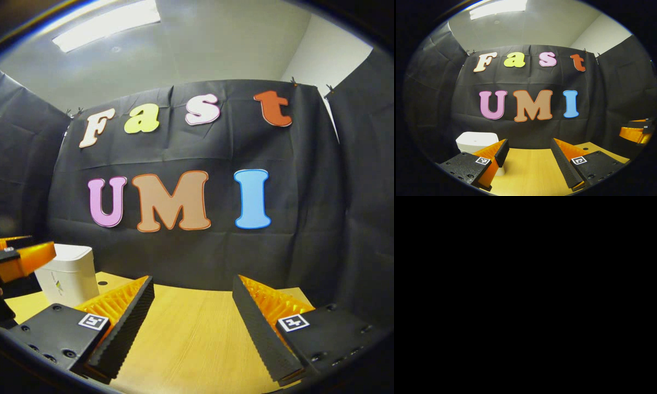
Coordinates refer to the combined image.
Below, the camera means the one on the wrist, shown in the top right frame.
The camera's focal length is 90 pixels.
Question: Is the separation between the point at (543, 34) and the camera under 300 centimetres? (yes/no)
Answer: yes

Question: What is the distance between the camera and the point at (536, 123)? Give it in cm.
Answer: The depth is 67 centimetres.

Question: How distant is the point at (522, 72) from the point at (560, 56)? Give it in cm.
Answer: roughly 44 centimetres

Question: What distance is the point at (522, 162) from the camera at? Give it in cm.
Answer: It's 44 centimetres away.

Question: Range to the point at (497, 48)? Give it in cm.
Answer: About 90 centimetres.

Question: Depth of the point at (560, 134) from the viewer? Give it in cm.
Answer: It's 65 centimetres away.

